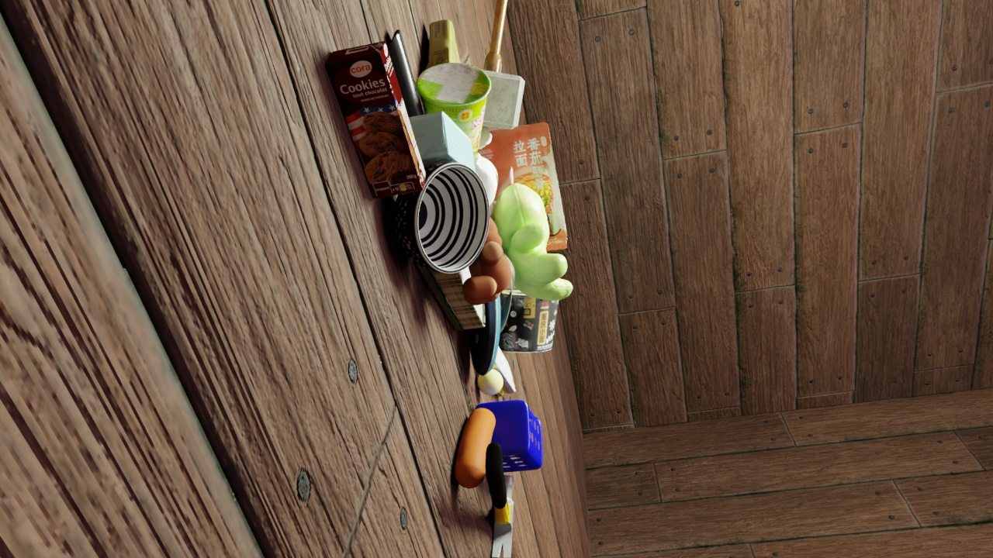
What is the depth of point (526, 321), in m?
1.275
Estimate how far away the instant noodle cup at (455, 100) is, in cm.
97.5
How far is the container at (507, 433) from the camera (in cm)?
107.0
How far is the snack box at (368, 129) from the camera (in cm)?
67.9
